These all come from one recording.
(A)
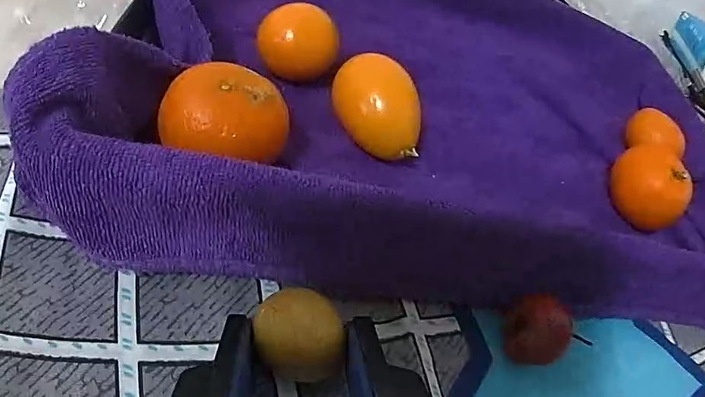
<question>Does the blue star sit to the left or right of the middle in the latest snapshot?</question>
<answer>Right</answer>
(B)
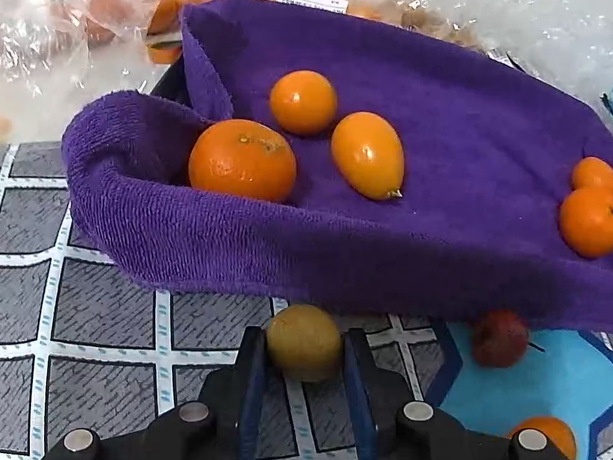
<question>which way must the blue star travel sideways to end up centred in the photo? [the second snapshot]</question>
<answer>Left</answer>
